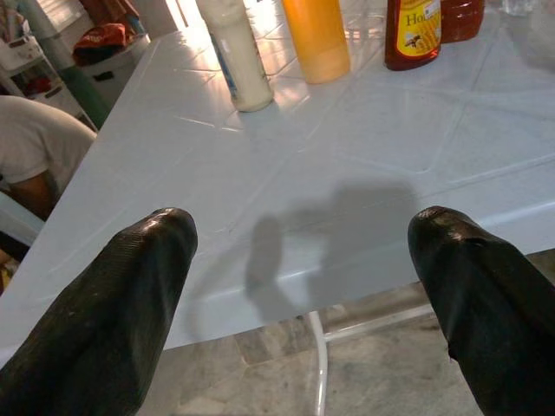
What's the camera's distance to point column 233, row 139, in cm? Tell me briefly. Depth: 34.2 cm.
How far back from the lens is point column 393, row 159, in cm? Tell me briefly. It's 25.0 cm away.
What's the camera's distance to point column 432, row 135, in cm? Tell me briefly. It's roughly 25.8 cm from the lens.
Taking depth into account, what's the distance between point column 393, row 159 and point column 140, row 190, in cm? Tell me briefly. Somewhere around 22.1 cm.
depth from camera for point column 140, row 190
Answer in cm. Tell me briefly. 31.9 cm, roughly.
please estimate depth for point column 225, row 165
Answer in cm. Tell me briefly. That's 30.9 cm.
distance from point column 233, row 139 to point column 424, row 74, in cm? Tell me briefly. Estimated: 19.2 cm.
